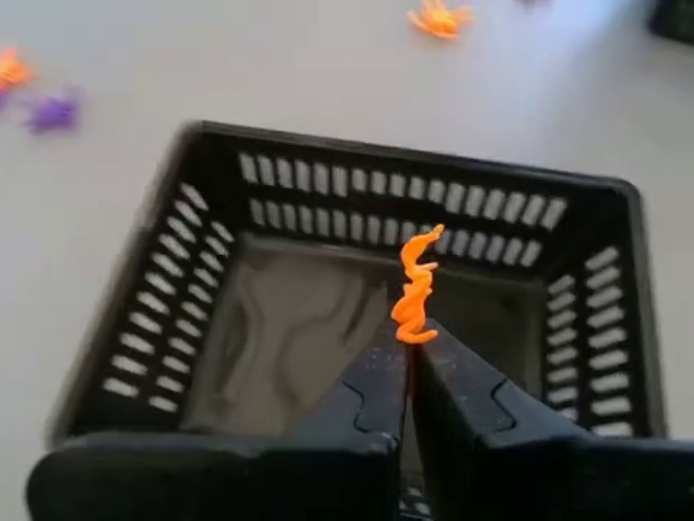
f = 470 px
Input: From where this photo was taken, how far away is the surface at [420, 349] (inches)? No need to be exact. Return JSON.
Output: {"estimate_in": 3}
Input: Given the surface at [44, 408] and the surface at [13, 104], return the one closer to the camera. Return JSON.
Output: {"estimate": "surface at [44, 408]"}
Input: Depth of the surface at [670, 281] minus depth of the surface at [655, 423] (inches)? No need to be exact. Return JSON.
Output: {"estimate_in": 3}
Input: Quick one: how much further out is the surface at [112, 75] than the surface at [331, 256] (inches)? No need to be exact. Return JSON.
Output: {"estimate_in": 2}
Input: how far away is the surface at [112, 75] from the surface at [13, 104]
Report lengths in inches. No need to be exact. Return JSON.
Output: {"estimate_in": 2}
